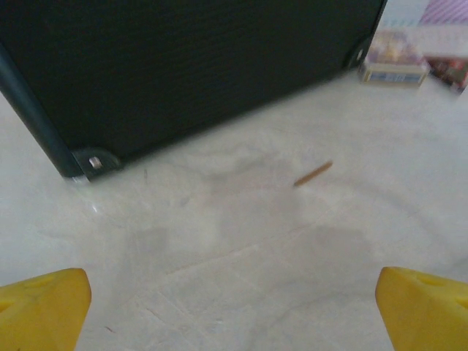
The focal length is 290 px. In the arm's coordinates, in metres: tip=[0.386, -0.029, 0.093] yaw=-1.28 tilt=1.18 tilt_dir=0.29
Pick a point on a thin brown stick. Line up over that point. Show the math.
Thin brown stick: pixel (313, 172)
Where the gripper would land: (229, 340)
Offset right in the image ≈ 0.064 m
Offset up in the image ≈ 0.113 m
Image right, in the arm's axes = (cos(yaw), sin(yaw)) = (cos(-1.28), sin(-1.28)) = (0.287, -0.958)
Image up, in the arm's axes = (-sin(yaw), cos(yaw)) = (0.958, 0.287)
Move = offset right × image right + offset up × image up = 0.064 × (0.287, -0.958) + 0.113 × (0.958, 0.287) = (0.127, -0.029) m
New position = tip + move = (0.386, -0.029) + (0.127, -0.029) = (0.513, -0.058) m
Distance to move = √(0.127² + (-0.029)²) = 0.130 m
Lined up before the move (within 0.02 m)? 0.130 ≥ 0.02, so no
